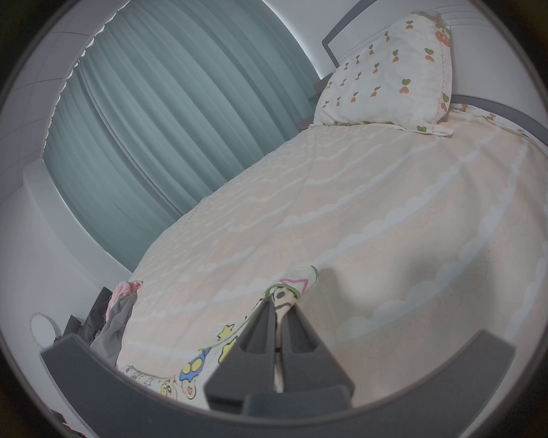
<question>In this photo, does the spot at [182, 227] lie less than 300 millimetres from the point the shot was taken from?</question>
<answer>no</answer>
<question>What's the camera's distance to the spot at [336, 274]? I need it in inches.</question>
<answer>5.0 inches</answer>
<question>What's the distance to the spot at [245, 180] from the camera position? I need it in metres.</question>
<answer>0.647 metres</answer>
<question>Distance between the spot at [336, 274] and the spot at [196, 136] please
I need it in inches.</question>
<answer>51.6 inches</answer>
